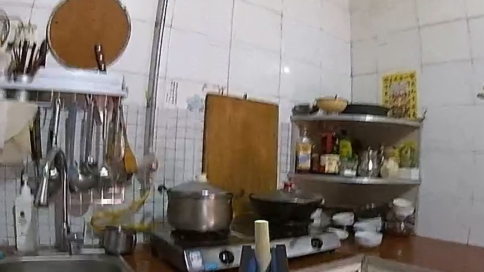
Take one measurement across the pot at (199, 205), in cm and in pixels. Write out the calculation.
Actual size: about 22.8 cm
Opposite edges: (167, 203), (231, 203)
Size in the image = 231 - 167 = 64 px
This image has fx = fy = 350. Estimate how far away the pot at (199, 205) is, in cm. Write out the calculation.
Distance from the camera = focal length * actual size / size in the image = 350 * 22.8 / 64 = 124.7 cm
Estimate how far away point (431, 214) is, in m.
1.707
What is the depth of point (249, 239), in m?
1.219
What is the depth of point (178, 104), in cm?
149.2
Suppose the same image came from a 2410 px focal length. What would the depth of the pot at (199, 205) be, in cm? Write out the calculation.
Distance from the camera = focal length * actual size / size in the image = 2410 * 22.8 / 64 = 858.6 cm
